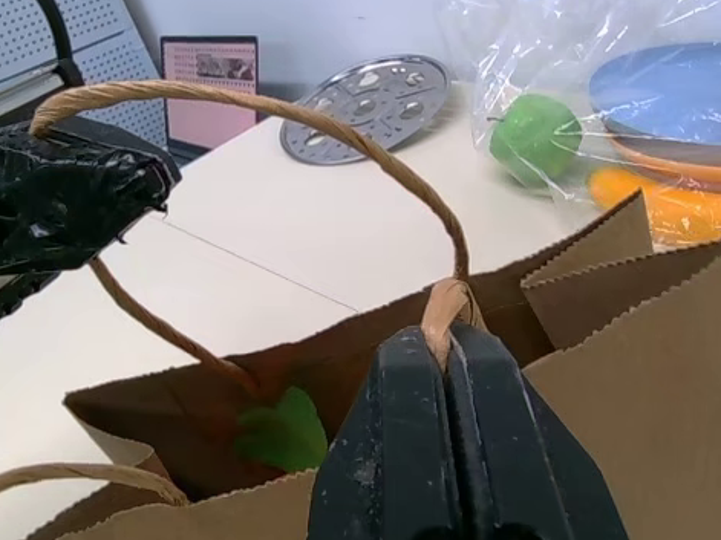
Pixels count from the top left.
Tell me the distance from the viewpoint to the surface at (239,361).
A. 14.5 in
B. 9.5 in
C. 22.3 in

B. 9.5 in

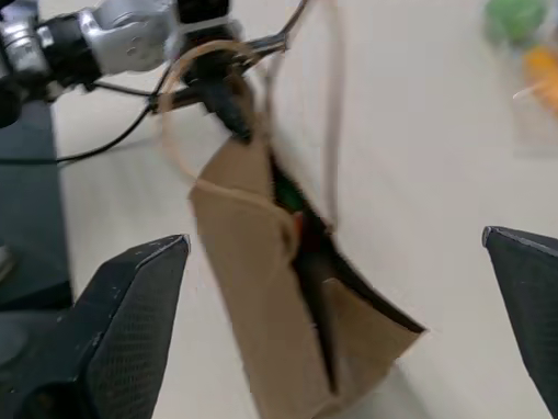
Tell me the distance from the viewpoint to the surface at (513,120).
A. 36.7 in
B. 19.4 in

B. 19.4 in

